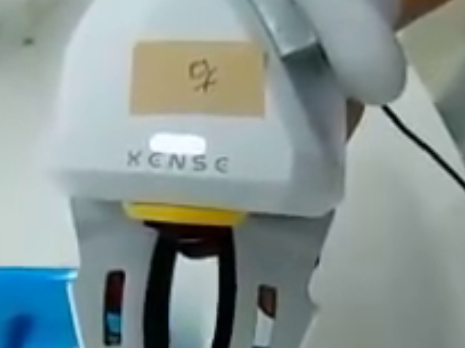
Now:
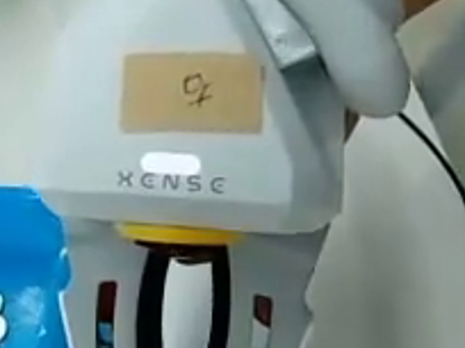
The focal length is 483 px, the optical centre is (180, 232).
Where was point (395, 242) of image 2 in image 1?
[433, 280]
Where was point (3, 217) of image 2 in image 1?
hidden
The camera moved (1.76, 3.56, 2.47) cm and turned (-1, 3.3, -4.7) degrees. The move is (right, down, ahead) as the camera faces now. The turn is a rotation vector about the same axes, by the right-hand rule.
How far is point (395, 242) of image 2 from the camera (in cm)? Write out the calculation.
Same point in image 1: (433, 280)
Lens distortion: too large to triangulate
Depth ~ 29.5 cm
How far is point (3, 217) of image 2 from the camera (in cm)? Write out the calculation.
Same point in image 1: hidden, so can't triangulate
Depth ~ 26.5 cm
